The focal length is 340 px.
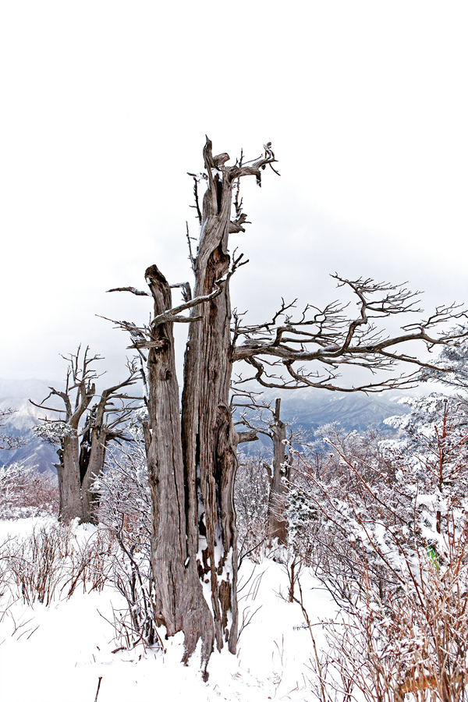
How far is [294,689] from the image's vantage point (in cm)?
285

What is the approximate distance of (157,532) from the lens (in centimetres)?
294

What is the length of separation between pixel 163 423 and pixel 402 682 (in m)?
2.29

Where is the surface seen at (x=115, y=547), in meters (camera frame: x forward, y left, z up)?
(6.75, 2.38, -3.93)

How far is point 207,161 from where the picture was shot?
4.06 meters

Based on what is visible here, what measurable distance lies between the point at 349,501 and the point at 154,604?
207 cm

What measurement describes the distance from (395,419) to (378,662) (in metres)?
15.4

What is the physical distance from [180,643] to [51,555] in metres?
3.29

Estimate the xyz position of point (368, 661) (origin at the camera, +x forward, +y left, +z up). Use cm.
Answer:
(162, -65, -150)

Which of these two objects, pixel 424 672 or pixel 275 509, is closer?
pixel 424 672

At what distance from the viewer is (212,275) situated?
3.86m

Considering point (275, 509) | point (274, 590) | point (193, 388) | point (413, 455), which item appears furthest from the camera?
point (275, 509)

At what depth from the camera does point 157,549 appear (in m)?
2.91

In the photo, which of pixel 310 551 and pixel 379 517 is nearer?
pixel 379 517

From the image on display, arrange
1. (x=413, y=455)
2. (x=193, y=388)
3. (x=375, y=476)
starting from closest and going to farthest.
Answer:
(x=413, y=455) → (x=193, y=388) → (x=375, y=476)

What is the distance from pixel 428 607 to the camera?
1632mm

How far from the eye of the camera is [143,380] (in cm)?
328

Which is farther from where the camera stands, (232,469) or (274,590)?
(274,590)

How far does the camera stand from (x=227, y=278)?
3758mm

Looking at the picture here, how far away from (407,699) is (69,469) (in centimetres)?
1326

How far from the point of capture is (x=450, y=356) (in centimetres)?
1361

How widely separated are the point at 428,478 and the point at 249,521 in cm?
1005

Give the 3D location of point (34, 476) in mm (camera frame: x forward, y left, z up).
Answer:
(42562, 25107, -15772)
